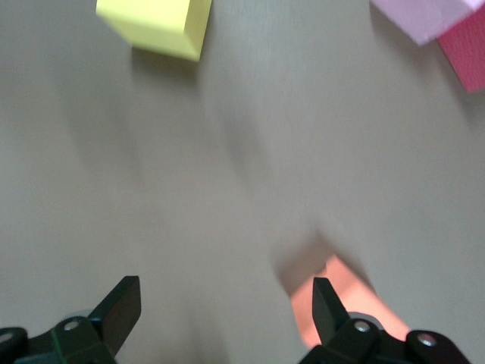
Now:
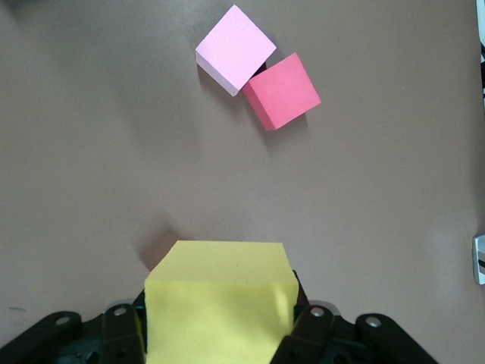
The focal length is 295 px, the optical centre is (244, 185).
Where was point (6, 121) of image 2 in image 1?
[119, 89]
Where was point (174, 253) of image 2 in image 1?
moved
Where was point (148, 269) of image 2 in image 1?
[287, 294]
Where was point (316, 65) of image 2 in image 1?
out of view
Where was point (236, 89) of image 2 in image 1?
[469, 10]
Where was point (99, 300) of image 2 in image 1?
[218, 334]
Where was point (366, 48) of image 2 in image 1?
out of view
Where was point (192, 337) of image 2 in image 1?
out of view
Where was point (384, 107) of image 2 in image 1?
out of view
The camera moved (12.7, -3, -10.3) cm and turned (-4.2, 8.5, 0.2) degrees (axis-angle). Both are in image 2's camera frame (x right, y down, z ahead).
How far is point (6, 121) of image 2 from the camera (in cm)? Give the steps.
Same point in image 1: (119, 89)
Lens distortion: small
With the camera's turn undone = (119, 89) rotated by (4.2, -8.5, -0.2) degrees = (58, 56)
Disparity in y = 56 - 121 = -65 px
Pixels from centre = 56 - 185 = -129 px
Depth = (focal length * move down - pixels from centre * move ahead) / disparity = (295 * (-3) - (-129) * (-10.3)) / (-65) = (-885 - 1328.7) / (-65) = -2213.7 / (-65) = 34.1 cm
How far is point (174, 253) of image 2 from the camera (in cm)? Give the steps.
Same point in image 1: it moved, so can't triangulate
Depth ~ 14.6 cm
